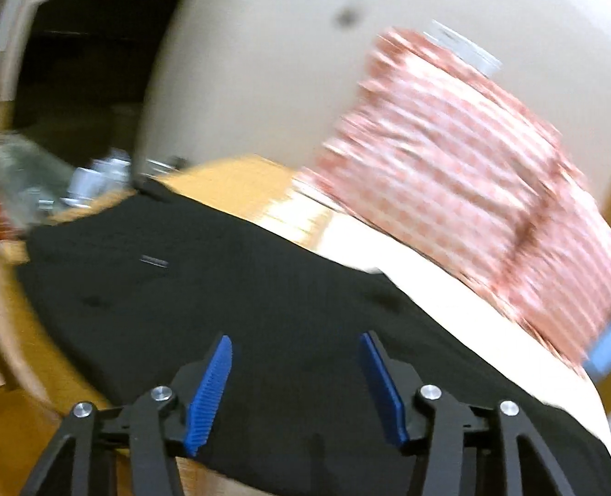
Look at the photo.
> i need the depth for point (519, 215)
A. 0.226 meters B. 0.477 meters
B
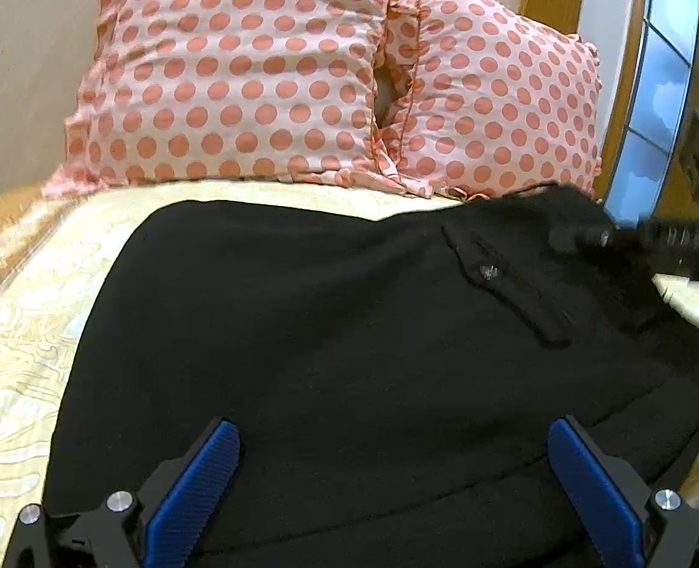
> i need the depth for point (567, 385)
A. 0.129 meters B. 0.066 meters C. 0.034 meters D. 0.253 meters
A
